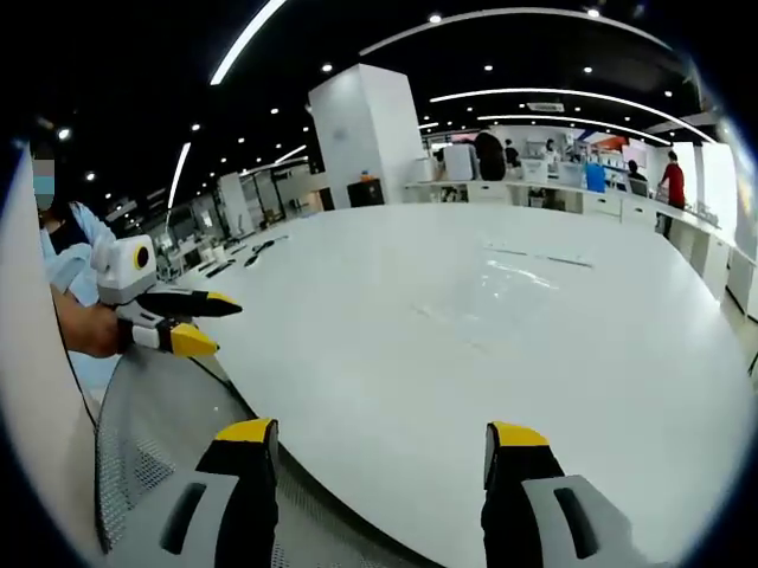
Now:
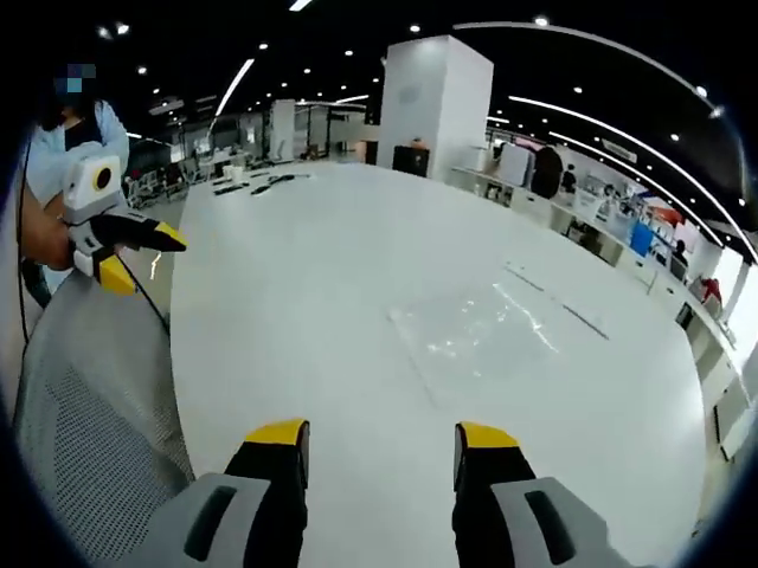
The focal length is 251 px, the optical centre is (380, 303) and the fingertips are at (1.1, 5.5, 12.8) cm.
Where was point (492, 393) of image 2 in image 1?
[524, 332]
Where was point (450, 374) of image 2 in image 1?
[487, 331]
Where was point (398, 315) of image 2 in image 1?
[427, 307]
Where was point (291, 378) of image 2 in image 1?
[368, 381]
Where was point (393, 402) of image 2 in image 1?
[457, 363]
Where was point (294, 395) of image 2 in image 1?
[375, 394]
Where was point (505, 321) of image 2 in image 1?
[511, 284]
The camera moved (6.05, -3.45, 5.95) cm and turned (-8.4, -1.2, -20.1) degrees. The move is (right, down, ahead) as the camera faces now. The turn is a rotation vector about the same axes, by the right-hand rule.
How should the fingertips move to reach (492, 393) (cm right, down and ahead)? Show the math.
In image 1: (524, 332)
Lens distortion: significant, but it mostly cancels in the depth
Without the rotation = (524, 332) rotated by (8.4, 1.2, 20.1) degrees = (516, 344)
Parallax in y = 344 - 393 = -49 px
Pixels from centre = 344 - 303 = 41 px
Depth = (focal length * move down - pixels from centre * move ahead) / parallax = (251 * (-3.45) - 41 * 5.95) / (-49) = (-865.95 - 243.95) / (-49) = -1109.9 / (-49) = 22.7 cm
Right of the camera: about 11.5 cm
Down from the camera: about 9.2 cm
From the fingertips = (right, down, depth) - fingertips = (11.5, 9.2, 22.7) - (1.1, 5.5, 12.8) = (10.4, 3.7, 9.9) cm
Is that point where the fingertips would close? no
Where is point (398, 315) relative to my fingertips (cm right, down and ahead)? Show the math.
In image 1: (427, 307)
Lens distortion: small
Without the rotation = (427, 307) rotated by (8.4, 1.2, 20.1) degrees = (435, 288)
Parallax in x = 435 - 398 = 37 px
Pixels from centre = 435 - 380 = 55 px
Depth = (focal length * move right - pixels from centre * move ahead) / parallax = (251 * 6.05 - 55 * 5.95) / 37 = (1518.55 - 327.25) / 37 = 1191.3 / 37 = 32.2 cm
Right of the camera = (x - centre x) * depth / focal length = (398 - 380) * 32.2 / 251 = 2.3 cm
Down from the camera = (y - centre y) * depth / focal length = (315 - 303) * 32.2 / 251 = 1.5 cm
From the fingertips = (right, down, depth) - fingertips = (2.3, 1.5, 32.2) - (1.1, 5.5, 12.8) = (1.2, -4.0, 19.4) cm
Is that point where the fingertips would close? no
